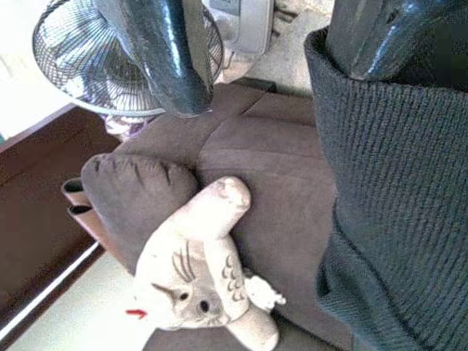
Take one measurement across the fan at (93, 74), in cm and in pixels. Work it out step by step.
Physical size ≈ 25.1 cm
Edges: (49, 5), (120, 115)
Size in pixels = √((120 − 49)² + (115 − 5)²) = 131 px
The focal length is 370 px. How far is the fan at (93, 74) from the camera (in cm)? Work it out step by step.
Distance from the camera = focal length × physical size / size in pixels = 370 × 25.1 / 131 = 70.9 cm
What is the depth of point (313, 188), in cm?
62.4
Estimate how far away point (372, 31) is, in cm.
6.8
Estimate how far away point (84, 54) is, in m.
0.75
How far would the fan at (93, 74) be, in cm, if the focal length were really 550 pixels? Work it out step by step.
Distance from the camera = focal length × physical size / size in pixels = 550 × 25.1 / 131 = 105.4 cm
